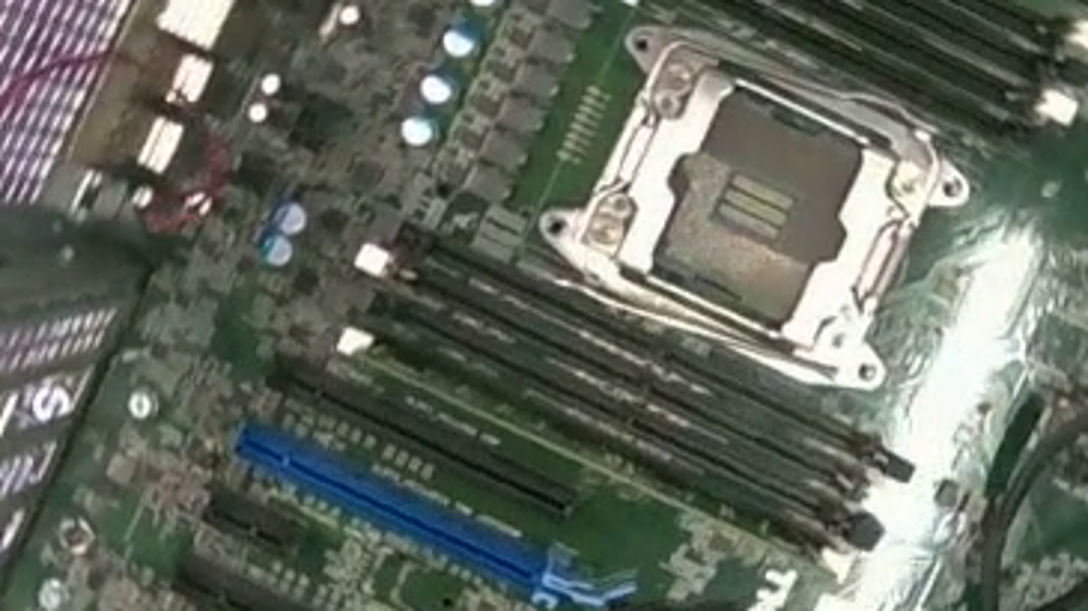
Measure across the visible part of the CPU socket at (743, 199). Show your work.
Physical size ≈ 8.5 cm
Opposite edges: (619, 144), (899, 269)
Size in pixels = √((899 − 619)² + (269 − 144)²) = 307 px
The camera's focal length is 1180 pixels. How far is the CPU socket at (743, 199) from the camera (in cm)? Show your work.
Distance from the camera = focal length × physical size ÷ size in pixels = 1180 × 8.5 ÷ 307 = 32.7 cm
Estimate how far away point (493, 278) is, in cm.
32.3
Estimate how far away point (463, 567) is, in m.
0.33
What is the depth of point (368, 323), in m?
0.33
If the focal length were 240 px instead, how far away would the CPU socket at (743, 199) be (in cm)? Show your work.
Distance from the camera = focal length × physical size ÷ size in pixels = 240 × 8.5 ÷ 307 = 6.6 cm
